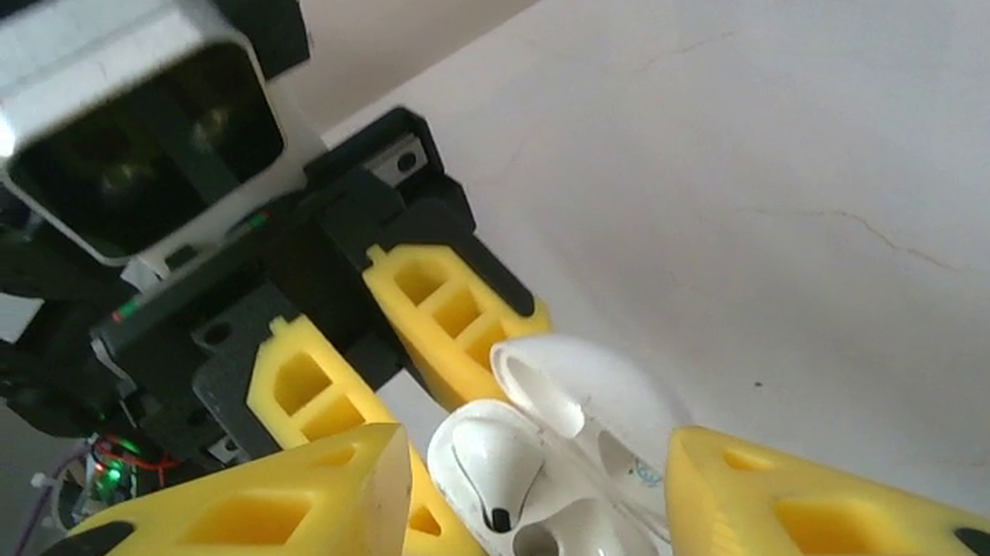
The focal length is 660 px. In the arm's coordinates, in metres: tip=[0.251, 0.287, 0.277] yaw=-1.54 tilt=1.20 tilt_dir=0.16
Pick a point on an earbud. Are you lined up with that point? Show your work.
Earbud: at (496, 458)
Where the gripper would land if lowered vertically: (579, 504)
Offset right in the image: about -0.013 m
Offset up in the image: about 0.006 m
Image right, in the arm's axes = (cos(yaw), sin(yaw)) = (cos(-1.54), sin(-1.54)) = (0.031, -1.000)
Image up, in the arm's axes = (-sin(yaw), cos(yaw)) = (1.000, 0.031)
Move = offset right * image right + offset up * image up = -0.013 * (0.031, -1.000) + 0.006 * (1.000, 0.031) = (0.006, 0.013) m
Target = tip + move = (0.251, 0.287) + (0.006, 0.013) = (0.257, 0.300) m
Length of the move = sqrt(0.006^2 + 0.013^2) = 0.014 m
Lined up (within 0.02 m)? 0.014 < 0.02, so yes
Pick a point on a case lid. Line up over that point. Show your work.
Case lid: at (586, 392)
Where the gripper would land if lowered vertically: (579, 504)
Offset right in the image: about 0.005 m
Offset up in the image: about 0.014 m
Image right, in the arm's axes = (cos(yaw), sin(yaw)) = (cos(-1.54), sin(-1.54)) = (0.031, -1.000)
Image up, in the arm's axes = (-sin(yaw), cos(yaw)) = (1.000, 0.031)
Move = offset right * image right + offset up * image up = 0.005 * (0.031, -1.000) + 0.014 * (1.000, 0.031) = (0.014, -0.005) m
Target = tip + move = (0.251, 0.287) + (0.014, -0.005) = (0.265, 0.282) m
Length of the move = sqrt(0.014^2 + (-0.005)^2) = 0.015 m
Lined up before the move (within 0.02 m)? 0.015 < 0.02, so yes
